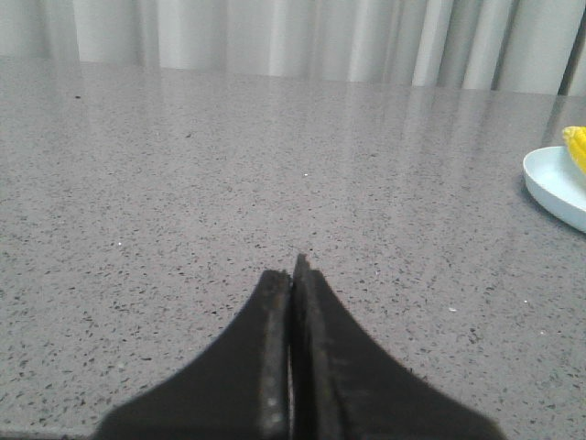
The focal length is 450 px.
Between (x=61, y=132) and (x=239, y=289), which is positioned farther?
(x=61, y=132)

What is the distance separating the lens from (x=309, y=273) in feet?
0.376

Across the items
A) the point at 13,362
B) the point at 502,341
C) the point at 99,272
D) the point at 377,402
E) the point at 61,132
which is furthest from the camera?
the point at 61,132

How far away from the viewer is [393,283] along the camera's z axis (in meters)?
0.254

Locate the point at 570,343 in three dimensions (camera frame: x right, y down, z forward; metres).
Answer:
(0.135, 0.070, 0.221)

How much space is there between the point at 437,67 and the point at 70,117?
553 mm

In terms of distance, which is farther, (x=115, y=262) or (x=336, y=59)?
(x=336, y=59)

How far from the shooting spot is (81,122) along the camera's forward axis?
46.0cm

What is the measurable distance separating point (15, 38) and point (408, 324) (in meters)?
0.768

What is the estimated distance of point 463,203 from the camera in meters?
0.350

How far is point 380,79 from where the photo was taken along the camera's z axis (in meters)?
0.754

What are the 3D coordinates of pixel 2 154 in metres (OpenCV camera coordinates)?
(-0.241, -0.037, 0.375)

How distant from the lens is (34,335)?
0.201 m

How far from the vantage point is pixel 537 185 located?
13.50 inches

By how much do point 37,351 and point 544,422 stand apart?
0.211 metres

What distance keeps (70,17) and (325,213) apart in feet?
1.963

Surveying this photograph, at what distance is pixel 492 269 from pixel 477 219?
6.5cm

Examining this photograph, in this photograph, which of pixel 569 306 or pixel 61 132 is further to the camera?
pixel 61 132

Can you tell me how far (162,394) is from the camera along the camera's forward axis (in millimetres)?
63

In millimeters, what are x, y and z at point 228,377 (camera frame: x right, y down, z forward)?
(-10, 27, 68)

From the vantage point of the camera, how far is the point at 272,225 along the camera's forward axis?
30.2 centimetres

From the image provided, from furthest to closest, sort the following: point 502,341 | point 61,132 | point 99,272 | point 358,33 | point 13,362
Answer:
point 358,33
point 61,132
point 99,272
point 502,341
point 13,362

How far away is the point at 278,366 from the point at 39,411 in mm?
142
